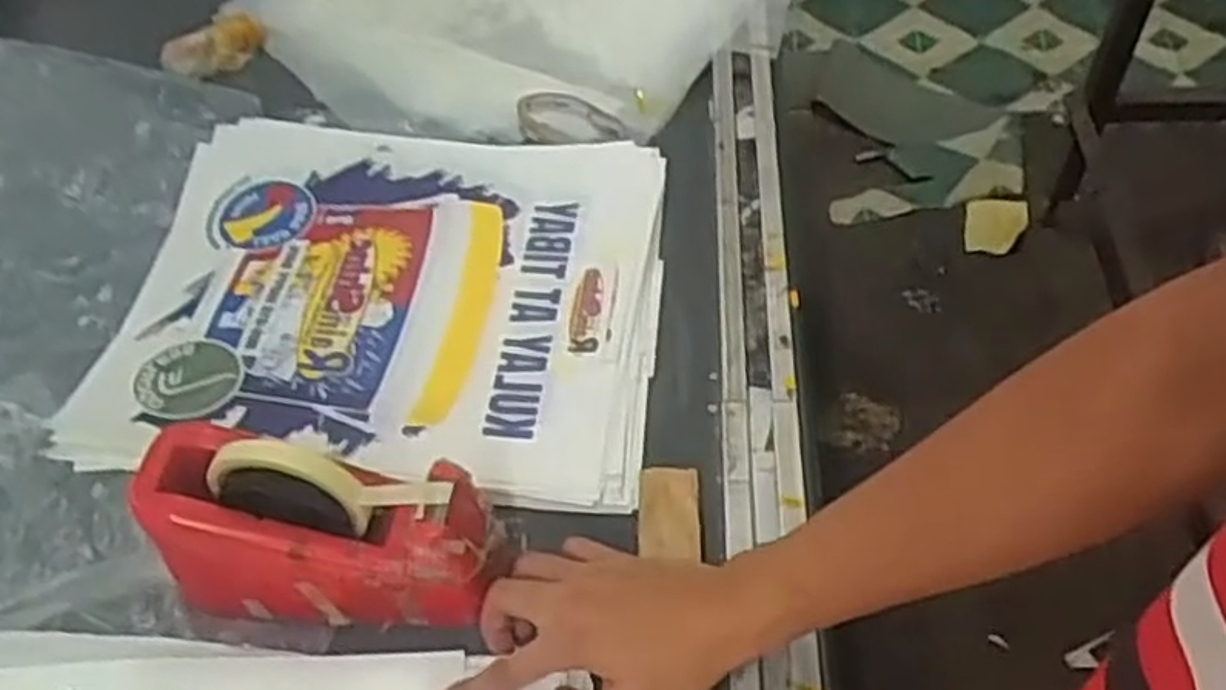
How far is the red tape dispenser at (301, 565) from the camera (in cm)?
61.8
